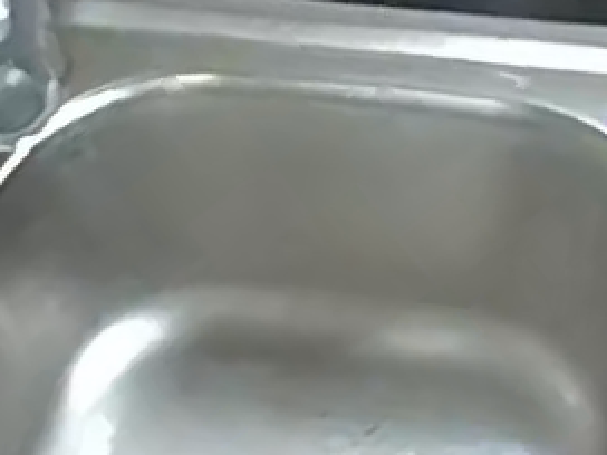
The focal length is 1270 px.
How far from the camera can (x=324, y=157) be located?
0.784m

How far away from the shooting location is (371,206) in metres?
0.773

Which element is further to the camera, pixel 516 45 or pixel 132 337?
pixel 132 337

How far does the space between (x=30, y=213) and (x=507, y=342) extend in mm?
249

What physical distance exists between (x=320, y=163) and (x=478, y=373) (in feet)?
0.624

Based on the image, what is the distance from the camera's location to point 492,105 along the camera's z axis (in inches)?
23.36

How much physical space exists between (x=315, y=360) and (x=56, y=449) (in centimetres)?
14.7

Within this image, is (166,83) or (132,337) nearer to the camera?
(166,83)

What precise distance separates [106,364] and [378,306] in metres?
0.148

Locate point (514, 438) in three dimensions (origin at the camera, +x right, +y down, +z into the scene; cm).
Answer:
(10.7, 10.7, 63.8)

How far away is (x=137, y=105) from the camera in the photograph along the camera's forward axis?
0.591 metres

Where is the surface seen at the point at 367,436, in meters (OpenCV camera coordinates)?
(0.033, 0.110, 0.663)

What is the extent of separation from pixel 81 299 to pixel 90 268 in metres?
0.018

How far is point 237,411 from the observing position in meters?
0.679

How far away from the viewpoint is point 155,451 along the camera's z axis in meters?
0.677

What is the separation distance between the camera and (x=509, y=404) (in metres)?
0.644

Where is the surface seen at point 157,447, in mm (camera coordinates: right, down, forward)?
(-78, 118, 677)

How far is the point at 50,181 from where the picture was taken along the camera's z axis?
1.911ft

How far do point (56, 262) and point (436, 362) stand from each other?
0.661 feet

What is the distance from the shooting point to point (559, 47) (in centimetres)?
59.0
